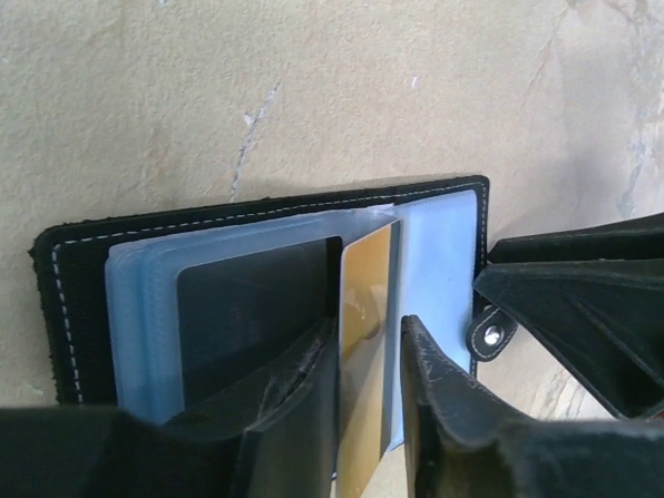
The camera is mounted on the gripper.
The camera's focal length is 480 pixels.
<question>Length of the straight line joining pixel column 237, row 227 and pixel column 432, row 123?
(A) 6.2 inches
(B) 3.3 inches
(C) 11.5 inches</question>
<answer>B</answer>
<question>I'm wondering how far pixel column 357, row 259 is from pixel column 367, row 61.
(A) 4.3 inches
(B) 2.4 inches</question>
<answer>B</answer>
<question>Find the distance between pixel column 531, row 0 and pixel column 287, row 114.
(A) 27.0 inches
(B) 8.9 inches
(C) 15.5 inches
(D) 5.1 inches</question>
<answer>D</answer>
<question>Where along the depth axis is pixel column 237, row 227, counting from the camera?
(A) 5.0 inches
(B) 8.5 inches
(C) 2.9 inches</question>
<answer>A</answer>
<question>Depth reading at pixel column 367, row 61?
(A) 10.7 inches
(B) 3.1 inches
(C) 5.8 inches
(D) 1.7 inches</question>
<answer>C</answer>
<question>Say which is more distant from the camera: pixel column 531, row 0 or pixel column 357, row 259.
(A) pixel column 357, row 259
(B) pixel column 531, row 0</question>
<answer>B</answer>
<question>How far does pixel column 432, row 123 lie from the point of view of this shot?
(A) 1.4 inches
(B) 3.0 inches
(C) 0.6 inches
(D) 6.7 inches</question>
<answer>D</answer>
<question>How far from the camera would you say pixel column 118, row 338 is?
(A) 6.4 inches
(B) 4.4 inches</question>
<answer>B</answer>
